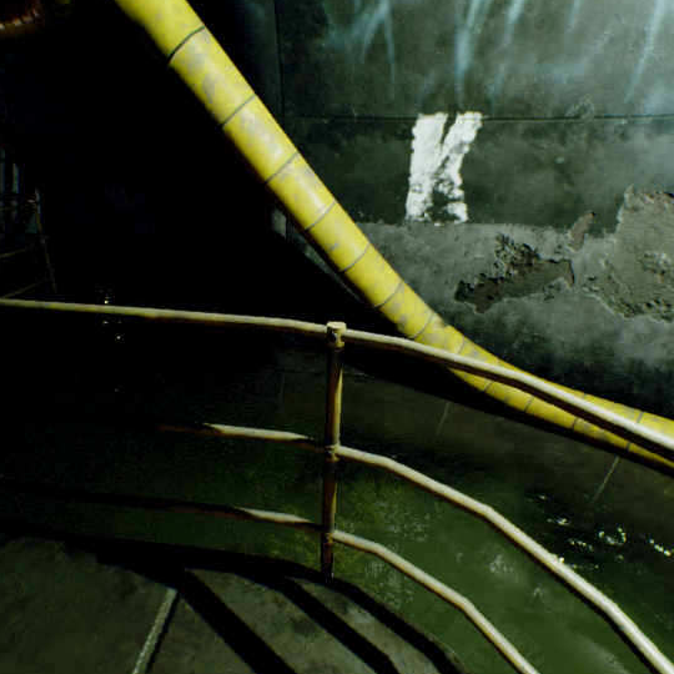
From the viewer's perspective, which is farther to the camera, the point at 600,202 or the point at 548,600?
the point at 600,202

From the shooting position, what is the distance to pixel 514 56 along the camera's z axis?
3370mm

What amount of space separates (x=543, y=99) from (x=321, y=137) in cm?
199

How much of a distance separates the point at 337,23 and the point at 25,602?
437 cm

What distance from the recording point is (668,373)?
3.62m

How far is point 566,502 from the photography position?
3.48 metres

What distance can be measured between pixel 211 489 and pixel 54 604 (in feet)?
6.63

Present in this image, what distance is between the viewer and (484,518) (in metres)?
1.29

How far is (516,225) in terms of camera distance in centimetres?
400

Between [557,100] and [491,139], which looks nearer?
[557,100]

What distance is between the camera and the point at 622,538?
10.3 ft

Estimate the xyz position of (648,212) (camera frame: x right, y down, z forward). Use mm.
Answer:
(2627, -1040, 3436)

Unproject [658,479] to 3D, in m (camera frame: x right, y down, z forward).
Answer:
(2.83, 1.26, 3.48)

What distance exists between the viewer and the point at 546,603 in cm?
277

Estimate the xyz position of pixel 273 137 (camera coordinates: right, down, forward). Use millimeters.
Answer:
(-477, -1496, 3081)

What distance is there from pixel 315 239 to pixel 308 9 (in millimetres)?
1845

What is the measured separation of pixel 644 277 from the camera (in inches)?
141

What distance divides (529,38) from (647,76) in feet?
3.02

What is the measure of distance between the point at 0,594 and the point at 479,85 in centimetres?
468

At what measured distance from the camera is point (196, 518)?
334 centimetres

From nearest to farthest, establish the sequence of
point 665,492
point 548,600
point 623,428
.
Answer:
point 623,428, point 548,600, point 665,492

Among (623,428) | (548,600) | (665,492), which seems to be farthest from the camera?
(665,492)
